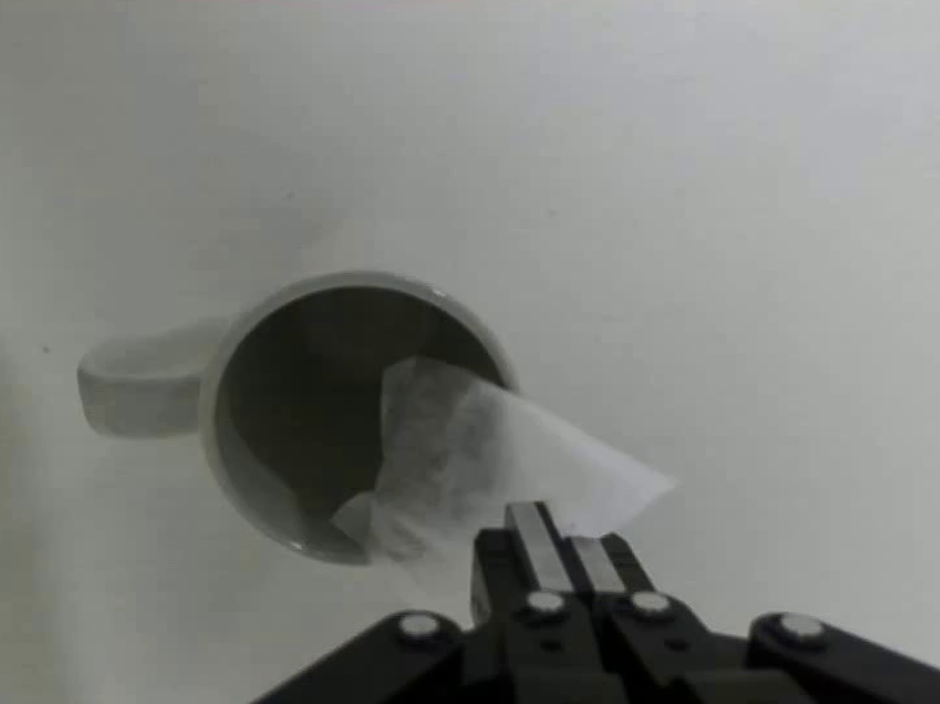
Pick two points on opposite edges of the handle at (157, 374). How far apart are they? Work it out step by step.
Physical size ~ 3.5 cm
Edges: (149, 336), (171, 435)
Apparent size = sqrt((171 - 149)**2 + (435 - 336)**2) = 101 px
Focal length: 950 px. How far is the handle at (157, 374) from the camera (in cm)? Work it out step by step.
Depth = focal length * physical size / apparent size = 950 * 3.5 / 101 = 32.9 cm
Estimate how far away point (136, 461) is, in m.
0.323
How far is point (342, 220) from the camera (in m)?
0.284
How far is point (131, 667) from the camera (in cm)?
36.1
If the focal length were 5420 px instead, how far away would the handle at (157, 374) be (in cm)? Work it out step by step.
Depth = focal length * physical size / apparent size = 5420 * 3.5 / 101 = 187.8 cm
